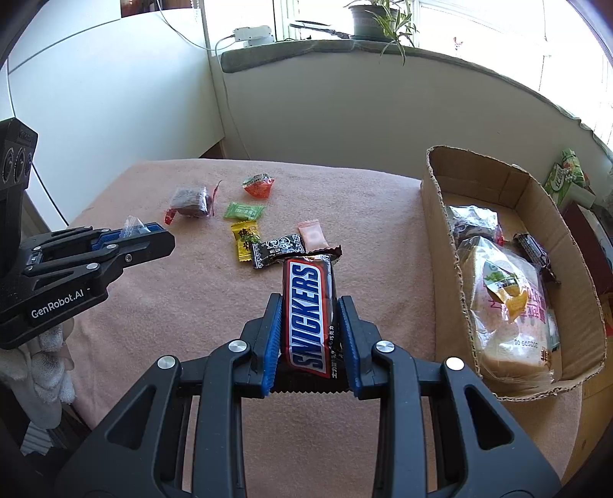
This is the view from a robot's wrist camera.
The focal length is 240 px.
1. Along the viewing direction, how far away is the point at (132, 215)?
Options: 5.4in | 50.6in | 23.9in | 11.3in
11.3in
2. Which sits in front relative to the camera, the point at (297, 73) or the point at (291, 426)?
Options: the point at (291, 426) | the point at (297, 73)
the point at (291, 426)
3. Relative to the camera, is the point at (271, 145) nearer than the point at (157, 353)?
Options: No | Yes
No
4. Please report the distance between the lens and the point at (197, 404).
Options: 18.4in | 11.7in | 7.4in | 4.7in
4.7in
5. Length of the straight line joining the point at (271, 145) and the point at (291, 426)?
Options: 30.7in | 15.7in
30.7in
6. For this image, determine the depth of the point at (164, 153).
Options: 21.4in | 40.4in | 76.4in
21.4in
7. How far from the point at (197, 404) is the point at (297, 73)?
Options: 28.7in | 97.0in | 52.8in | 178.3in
28.7in
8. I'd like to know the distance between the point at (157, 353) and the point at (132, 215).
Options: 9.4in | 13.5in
9.4in
